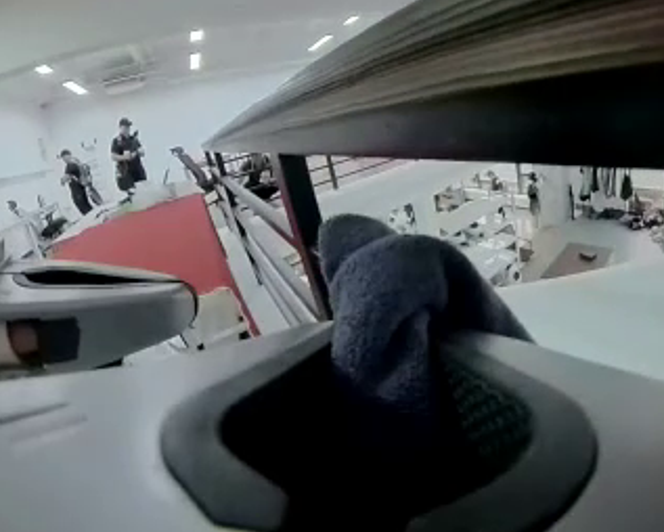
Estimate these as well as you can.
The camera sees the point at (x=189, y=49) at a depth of 5.331 metres.
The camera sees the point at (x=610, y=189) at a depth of 5.001 metres.
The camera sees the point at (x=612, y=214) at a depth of 5.225 metres.
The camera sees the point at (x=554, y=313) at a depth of 1.809 metres.
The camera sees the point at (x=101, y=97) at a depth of 5.780 metres.
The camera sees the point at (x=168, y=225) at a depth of 1.057 metres.
